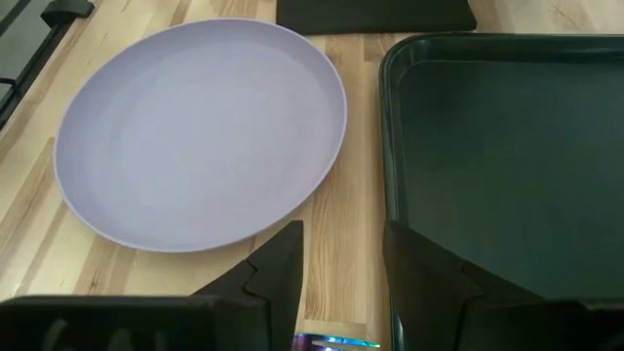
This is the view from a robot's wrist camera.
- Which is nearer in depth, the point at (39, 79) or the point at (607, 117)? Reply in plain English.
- Of the point at (607, 117) and the point at (39, 79), the one nearer the lens is the point at (607, 117).
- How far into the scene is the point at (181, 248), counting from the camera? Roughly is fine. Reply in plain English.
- The camera is separated from the point at (181, 248) by 232 mm.
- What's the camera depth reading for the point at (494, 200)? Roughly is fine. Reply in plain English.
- The range from the camera to the point at (494, 200) is 260 mm.
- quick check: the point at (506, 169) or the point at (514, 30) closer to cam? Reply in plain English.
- Of the point at (506, 169) and the point at (514, 30), the camera is closer to the point at (506, 169).
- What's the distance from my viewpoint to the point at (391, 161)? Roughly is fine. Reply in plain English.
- Along the camera's viewing axis, the point at (391, 161) is 265 mm out.
